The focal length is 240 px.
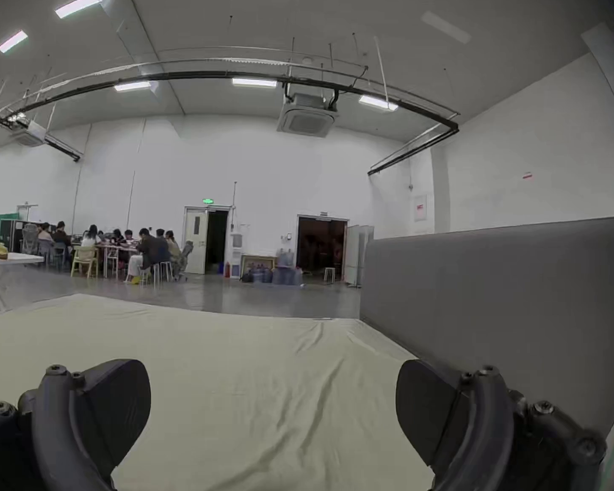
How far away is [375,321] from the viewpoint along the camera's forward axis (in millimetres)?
1304

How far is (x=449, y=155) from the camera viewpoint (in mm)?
7321

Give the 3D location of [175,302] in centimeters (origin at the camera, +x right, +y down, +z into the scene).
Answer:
(-205.1, 91.5, 332.9)

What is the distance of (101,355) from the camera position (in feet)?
1.828

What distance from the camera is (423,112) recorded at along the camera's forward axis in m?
4.042

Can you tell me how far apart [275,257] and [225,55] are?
552.6cm

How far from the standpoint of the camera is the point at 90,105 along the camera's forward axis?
474.1 cm

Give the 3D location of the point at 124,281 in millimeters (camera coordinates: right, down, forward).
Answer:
(-3970, 795, 4209)

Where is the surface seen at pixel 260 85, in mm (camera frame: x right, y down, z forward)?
(-1136, -4420, 5613)

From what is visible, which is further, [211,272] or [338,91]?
[211,272]

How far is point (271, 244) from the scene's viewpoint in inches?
287.37

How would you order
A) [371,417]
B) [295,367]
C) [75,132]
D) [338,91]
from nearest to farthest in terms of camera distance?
[371,417] → [295,367] → [338,91] → [75,132]

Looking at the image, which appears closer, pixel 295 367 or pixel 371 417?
pixel 371 417

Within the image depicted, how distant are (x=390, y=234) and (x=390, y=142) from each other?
3.500 m

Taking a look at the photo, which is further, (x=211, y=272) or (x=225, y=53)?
(x=211, y=272)

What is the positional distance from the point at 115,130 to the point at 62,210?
3529mm

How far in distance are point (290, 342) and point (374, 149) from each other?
859.6 centimetres

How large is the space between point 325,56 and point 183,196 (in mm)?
5604

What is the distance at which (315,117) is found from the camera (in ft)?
13.205

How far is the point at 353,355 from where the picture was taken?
0.922 meters

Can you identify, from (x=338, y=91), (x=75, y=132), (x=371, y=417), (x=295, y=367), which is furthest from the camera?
(x=75, y=132)

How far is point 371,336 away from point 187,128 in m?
8.200

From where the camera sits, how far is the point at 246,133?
714.9 centimetres
